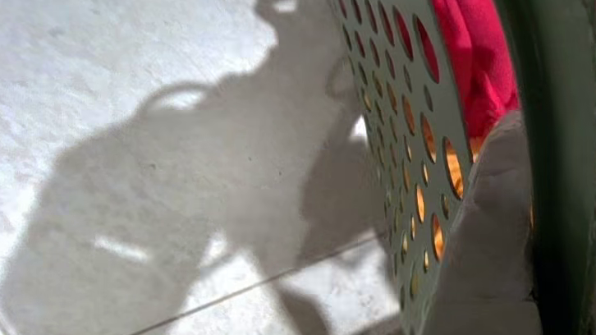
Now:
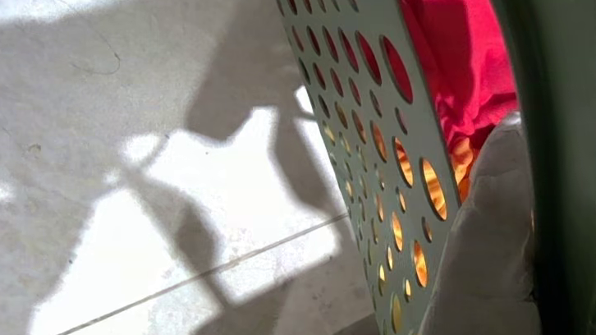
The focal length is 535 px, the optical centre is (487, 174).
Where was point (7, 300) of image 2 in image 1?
[117, 293]
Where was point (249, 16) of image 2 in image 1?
[319, 61]
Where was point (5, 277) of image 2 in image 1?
[117, 273]
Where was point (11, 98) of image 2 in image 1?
[136, 126]
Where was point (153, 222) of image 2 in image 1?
[234, 232]
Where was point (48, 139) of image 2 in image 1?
[160, 160]
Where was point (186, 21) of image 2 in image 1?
[271, 66]
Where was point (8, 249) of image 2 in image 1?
[122, 249]
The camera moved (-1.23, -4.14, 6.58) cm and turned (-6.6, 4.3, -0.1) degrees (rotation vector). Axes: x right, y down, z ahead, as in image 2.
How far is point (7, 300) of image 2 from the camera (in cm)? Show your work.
Same point in image 1: (117, 293)
Lens distortion: small
Without the rotation = (117, 293) rotated by (6.6, -4.3, 0.1) degrees = (62, 234)
Parallax in y = 234 - 300 = -66 px
Pixels from centre = 234 - 174 = 60 px
Depth = (focal length · move down - pixels from centre · move ahead) / parallax = (535 · (-4.14) - 60 · 6.58) / (-66) = (-2214.9 - 394.8) / (-66) = -2609.7 / (-66) = 39.5 cm
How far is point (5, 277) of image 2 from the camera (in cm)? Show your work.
Same point in image 1: (117, 273)
Lens distortion: small
Without the rotation = (117, 273) rotated by (6.6, -4.3, 0.1) degrees = (60, 213)
Parallax in y = 213 - 277 = -64 px
Pixels from centre = 213 - 174 = 39 px
Depth = (focal length · move down - pixels from centre · move ahead) / parallax = (535 · (-4.14) - 39 · 6.58) / (-64) = (-2214.9 - 256.62) / (-64) = -2471.52 / (-64) = 38.6 cm
